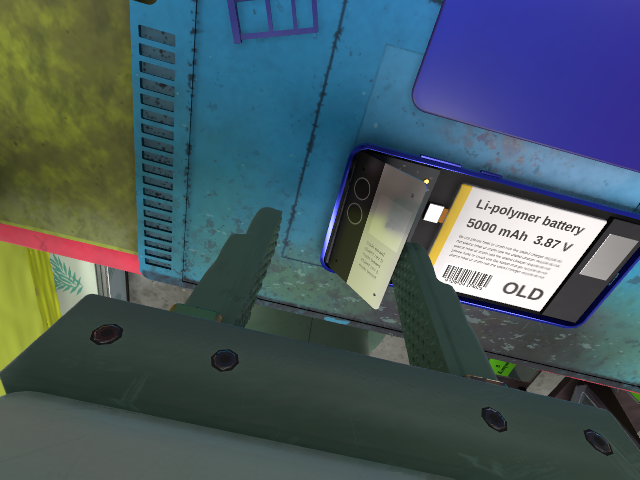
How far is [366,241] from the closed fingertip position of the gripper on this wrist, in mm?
17

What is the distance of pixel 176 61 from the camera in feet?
0.482

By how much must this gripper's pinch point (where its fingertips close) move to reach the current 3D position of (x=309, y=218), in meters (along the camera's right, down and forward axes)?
(-0.015, -0.014, 0.029)

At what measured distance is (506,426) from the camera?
5.9cm

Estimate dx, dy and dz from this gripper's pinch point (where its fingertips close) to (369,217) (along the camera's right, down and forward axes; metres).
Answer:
(0.015, -0.013, 0.004)

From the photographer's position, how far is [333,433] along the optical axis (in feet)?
0.166

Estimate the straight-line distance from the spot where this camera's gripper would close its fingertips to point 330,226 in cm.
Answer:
2.4

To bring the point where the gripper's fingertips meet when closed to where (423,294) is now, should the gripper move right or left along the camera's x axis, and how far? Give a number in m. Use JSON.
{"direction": "right", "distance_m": 0.028}

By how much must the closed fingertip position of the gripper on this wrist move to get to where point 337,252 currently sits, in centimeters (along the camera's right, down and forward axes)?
(0.1, 0.5, 2.7)

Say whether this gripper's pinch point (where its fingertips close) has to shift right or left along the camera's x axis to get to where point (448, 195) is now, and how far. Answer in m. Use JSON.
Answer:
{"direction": "right", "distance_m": 0.057}

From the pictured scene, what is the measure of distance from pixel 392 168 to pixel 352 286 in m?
0.066

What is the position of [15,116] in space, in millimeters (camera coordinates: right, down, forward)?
(-158, -64, 168)

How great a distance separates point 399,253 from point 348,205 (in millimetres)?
39

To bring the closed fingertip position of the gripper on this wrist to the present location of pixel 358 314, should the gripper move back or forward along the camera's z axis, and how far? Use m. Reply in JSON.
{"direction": "forward", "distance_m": 0.059}

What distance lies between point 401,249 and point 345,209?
0.040 metres

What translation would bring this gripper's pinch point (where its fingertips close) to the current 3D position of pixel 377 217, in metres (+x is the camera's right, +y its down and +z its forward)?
(0.018, -0.012, 0.000)

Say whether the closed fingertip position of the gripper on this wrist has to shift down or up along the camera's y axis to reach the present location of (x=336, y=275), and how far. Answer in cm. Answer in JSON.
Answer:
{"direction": "down", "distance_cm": 2.0}

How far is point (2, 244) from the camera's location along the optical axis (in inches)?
25.91

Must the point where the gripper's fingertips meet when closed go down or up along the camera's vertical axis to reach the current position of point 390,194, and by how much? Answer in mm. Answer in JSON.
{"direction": "up", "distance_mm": 22}

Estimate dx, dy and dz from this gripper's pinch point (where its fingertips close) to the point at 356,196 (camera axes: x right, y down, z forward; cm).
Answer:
(0.9, -2.4, 0.9)
